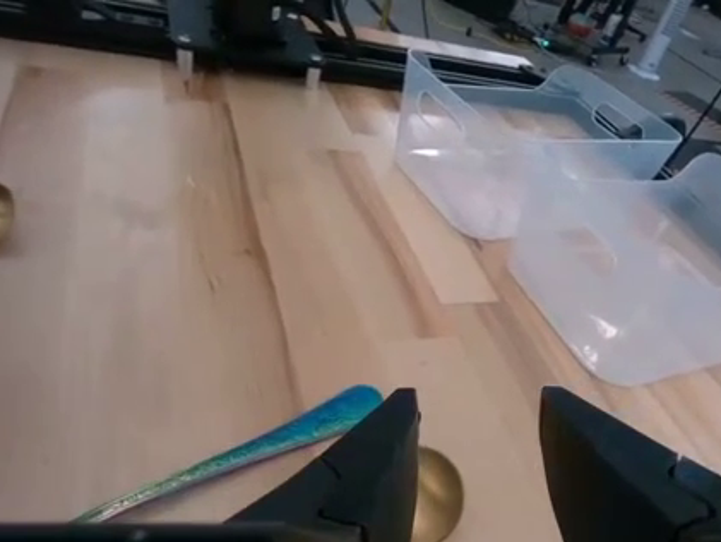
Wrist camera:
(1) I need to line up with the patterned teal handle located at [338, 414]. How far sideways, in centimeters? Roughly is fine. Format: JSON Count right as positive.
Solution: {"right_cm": -5}
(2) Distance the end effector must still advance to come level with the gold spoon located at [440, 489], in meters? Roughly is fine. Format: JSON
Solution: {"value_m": 0.08}
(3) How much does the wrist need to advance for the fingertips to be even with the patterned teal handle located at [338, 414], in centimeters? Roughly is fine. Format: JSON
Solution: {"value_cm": 12}
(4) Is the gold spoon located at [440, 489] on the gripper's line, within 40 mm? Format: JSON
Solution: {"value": false}
